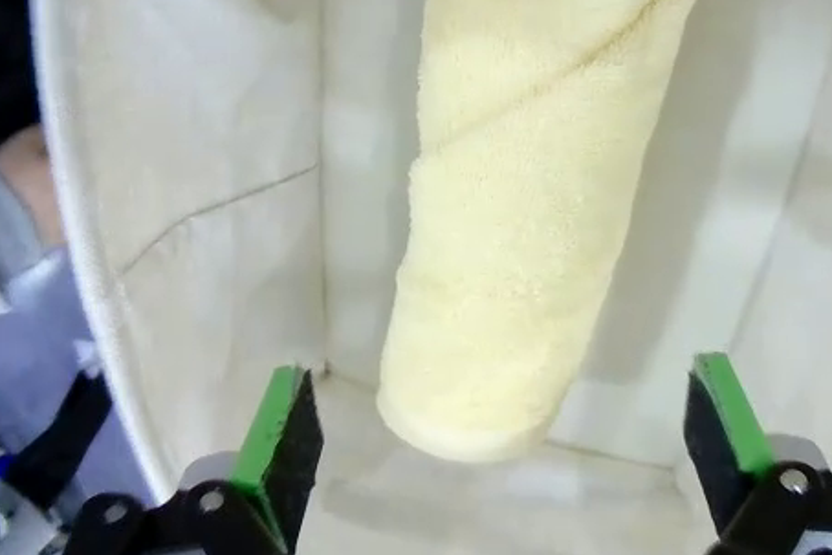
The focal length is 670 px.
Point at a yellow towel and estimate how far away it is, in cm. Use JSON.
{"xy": [530, 143], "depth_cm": 19.1}
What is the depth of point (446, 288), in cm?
21.9
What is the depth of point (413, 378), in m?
0.238
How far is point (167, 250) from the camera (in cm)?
20.7
